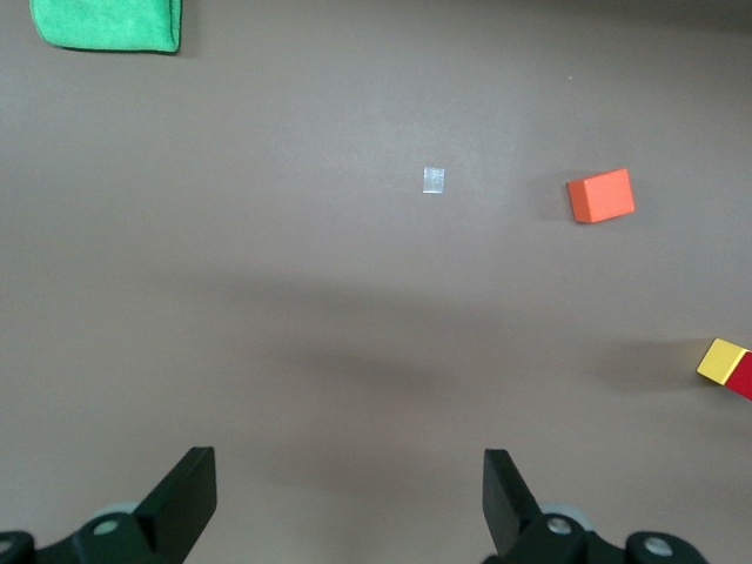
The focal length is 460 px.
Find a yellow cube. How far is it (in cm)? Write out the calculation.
Pixel: (724, 355)
Opposite edges: (711, 379), (732, 343)
Size in pixels = √((732 - 711)² + (379 - 343)²) = 42 px
Real size ≈ 4.9 cm
Distance = focal length · real size / size in pixels = 460 · 4.9 / 42 = 53.7 cm
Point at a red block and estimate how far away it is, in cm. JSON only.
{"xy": [734, 384], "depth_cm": 52.1}
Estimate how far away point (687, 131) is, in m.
0.524
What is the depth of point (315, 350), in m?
0.585
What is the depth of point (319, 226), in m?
0.556
